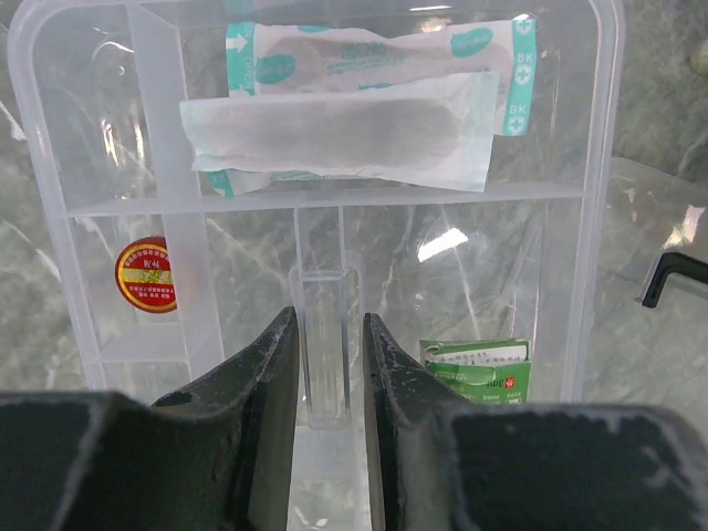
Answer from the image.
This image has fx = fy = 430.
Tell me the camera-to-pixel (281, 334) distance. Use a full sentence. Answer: Along the camera's viewing axis, pixel (281, 334) is 12 centimetres out.
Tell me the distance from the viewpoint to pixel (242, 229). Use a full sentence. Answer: Pixel (242, 229) sits 31 centimetres from the camera.
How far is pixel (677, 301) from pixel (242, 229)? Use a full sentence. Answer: Between pixel (677, 301) and pixel (242, 229), the distance is 31 centimetres.
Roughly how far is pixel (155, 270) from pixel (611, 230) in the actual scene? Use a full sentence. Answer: Pixel (611, 230) lies at a distance from pixel (155, 270) of about 30 centimetres.
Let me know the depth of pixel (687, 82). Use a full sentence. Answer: Pixel (687, 82) sits 30 centimetres from the camera.
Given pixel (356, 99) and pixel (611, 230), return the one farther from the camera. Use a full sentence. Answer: Comparing pixel (356, 99) with pixel (611, 230), the object at greater depth is pixel (611, 230).
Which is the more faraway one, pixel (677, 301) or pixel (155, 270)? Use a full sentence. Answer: Depth comparison of pixel (677, 301) and pixel (155, 270): the farther is pixel (677, 301).
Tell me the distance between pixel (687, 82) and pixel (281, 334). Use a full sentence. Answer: distance from pixel (687, 82) to pixel (281, 334) is roughly 34 centimetres
